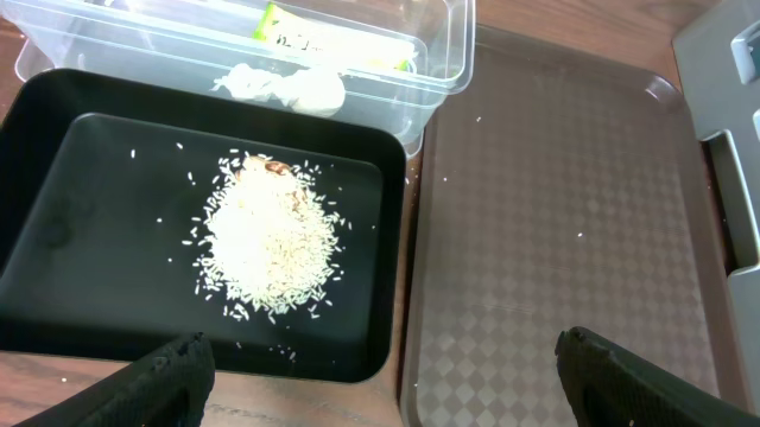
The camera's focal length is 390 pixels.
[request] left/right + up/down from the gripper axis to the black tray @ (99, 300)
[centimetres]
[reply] 19.4 cm to the left / 9.6 cm down
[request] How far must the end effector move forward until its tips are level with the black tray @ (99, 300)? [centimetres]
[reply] roughly 13.7 cm
